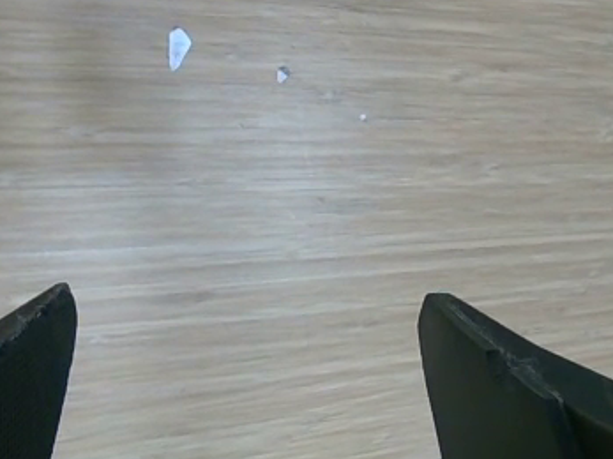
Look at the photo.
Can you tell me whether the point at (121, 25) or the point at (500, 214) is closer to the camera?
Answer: point at (121, 25)
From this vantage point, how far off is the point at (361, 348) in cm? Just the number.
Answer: 35.7
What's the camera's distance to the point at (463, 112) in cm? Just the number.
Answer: 34.1
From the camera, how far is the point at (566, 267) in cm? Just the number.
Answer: 40.0
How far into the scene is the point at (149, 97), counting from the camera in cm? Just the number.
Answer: 27.7
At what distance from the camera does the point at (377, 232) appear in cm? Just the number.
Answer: 34.0
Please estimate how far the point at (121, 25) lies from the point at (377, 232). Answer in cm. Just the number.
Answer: 15.3
